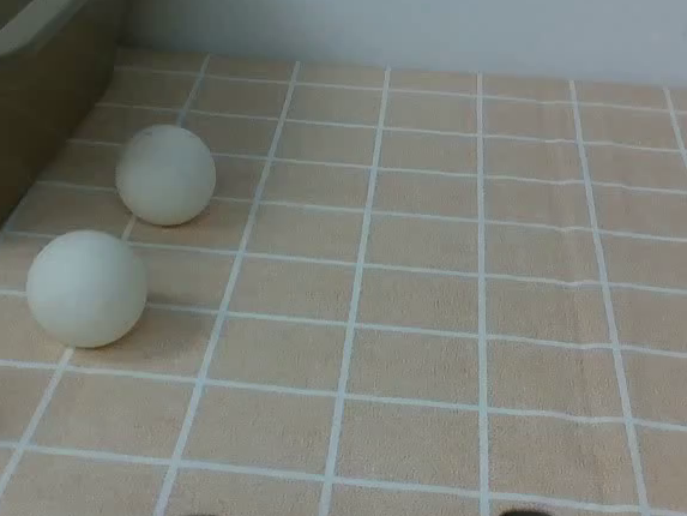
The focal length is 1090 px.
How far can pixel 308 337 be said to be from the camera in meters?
0.394

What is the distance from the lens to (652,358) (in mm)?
394

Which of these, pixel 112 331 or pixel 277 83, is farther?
pixel 277 83

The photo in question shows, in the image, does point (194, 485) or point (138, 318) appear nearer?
point (194, 485)

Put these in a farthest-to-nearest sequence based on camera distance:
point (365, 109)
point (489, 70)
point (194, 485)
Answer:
1. point (489, 70)
2. point (365, 109)
3. point (194, 485)

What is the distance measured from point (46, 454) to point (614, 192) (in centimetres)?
28.0

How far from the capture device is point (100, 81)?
0.530 metres

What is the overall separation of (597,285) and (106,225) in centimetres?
20.1

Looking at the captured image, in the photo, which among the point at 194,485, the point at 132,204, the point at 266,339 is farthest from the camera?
the point at 132,204

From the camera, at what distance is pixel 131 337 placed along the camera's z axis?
1.274 feet

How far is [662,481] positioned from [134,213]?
0.229 m

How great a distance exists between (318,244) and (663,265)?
141 mm

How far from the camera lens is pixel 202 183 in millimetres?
437

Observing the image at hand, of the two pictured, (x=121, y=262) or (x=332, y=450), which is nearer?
(x=332, y=450)

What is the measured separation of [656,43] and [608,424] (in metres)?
0.283

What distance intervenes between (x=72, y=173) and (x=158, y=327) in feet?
0.392

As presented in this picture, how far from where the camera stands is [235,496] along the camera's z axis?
327 millimetres

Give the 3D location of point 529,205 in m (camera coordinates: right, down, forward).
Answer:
(0.082, -0.023, 0.481)

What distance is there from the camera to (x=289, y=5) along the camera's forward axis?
58.2cm

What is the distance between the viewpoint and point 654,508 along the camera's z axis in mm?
333

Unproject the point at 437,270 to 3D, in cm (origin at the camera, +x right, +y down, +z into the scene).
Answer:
(3.7, 0.5, 43.5)

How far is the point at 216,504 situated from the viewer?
0.324 m

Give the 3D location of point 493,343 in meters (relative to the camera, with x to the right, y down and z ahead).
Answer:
(0.055, 0.031, 0.397)
